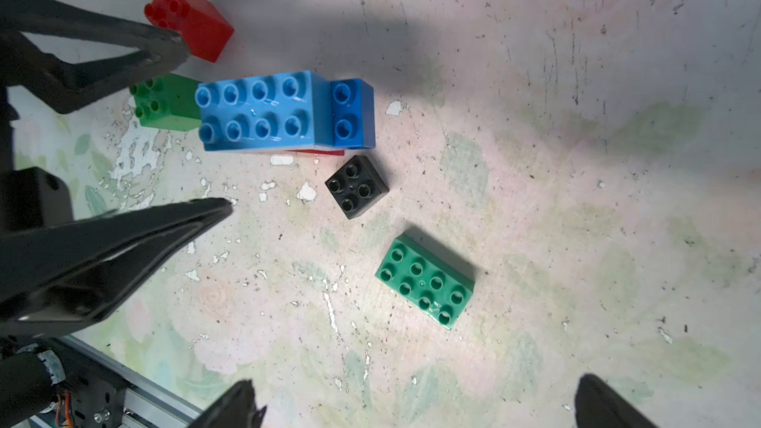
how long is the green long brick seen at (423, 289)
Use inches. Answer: 2.4 in.
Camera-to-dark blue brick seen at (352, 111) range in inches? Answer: 6.5 in.
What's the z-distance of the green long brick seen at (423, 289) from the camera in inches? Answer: 9.0 in.
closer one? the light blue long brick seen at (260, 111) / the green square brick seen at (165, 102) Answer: The light blue long brick.
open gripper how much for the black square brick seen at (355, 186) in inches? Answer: 1.4 in.
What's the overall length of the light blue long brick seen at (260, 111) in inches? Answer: 2.6 in.
